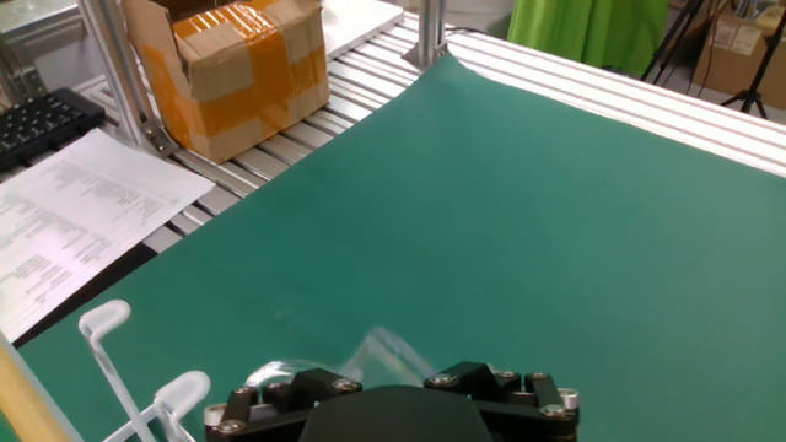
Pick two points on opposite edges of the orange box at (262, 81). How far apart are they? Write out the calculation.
Real size ≈ 22.0 cm
Opposite edges: (150, 81), (326, 81)
Size in the image = 326 − 150 = 176 px
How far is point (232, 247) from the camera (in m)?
0.583
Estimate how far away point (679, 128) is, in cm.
73.3
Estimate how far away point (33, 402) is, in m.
0.254
